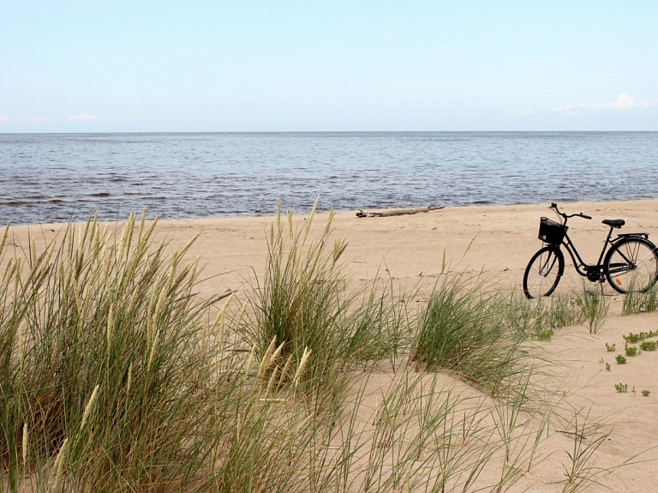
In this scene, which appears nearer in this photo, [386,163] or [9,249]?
[9,249]

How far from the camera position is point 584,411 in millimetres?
4105

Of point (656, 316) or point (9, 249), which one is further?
point (9, 249)

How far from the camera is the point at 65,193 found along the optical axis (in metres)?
23.8

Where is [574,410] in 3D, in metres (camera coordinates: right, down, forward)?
(1.59, 1.06, 3.95)

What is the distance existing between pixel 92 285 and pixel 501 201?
23.0 meters

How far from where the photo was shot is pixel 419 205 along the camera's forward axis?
22266 mm

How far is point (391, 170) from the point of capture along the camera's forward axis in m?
38.4

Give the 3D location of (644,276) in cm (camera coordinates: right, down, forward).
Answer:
(449, 43, 866)

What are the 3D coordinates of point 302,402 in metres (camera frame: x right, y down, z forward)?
(-0.15, 0.86, 3.34)

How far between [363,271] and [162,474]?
804 cm

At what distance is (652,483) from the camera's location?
304 centimetres

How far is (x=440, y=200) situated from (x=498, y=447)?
70.2 feet

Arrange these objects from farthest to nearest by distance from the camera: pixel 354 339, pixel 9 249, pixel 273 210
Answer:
1. pixel 273 210
2. pixel 9 249
3. pixel 354 339

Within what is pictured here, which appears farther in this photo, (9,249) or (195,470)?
(9,249)

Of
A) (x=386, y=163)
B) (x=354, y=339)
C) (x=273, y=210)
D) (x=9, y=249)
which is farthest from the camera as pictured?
(x=386, y=163)

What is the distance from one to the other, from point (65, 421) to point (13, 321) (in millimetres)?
632

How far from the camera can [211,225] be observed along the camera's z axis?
15656 mm

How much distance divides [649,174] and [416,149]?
4127cm

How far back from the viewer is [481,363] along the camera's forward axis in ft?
13.7

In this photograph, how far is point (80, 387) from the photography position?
214 centimetres

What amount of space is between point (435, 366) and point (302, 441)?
1693 mm

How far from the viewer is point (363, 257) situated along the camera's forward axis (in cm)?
1149
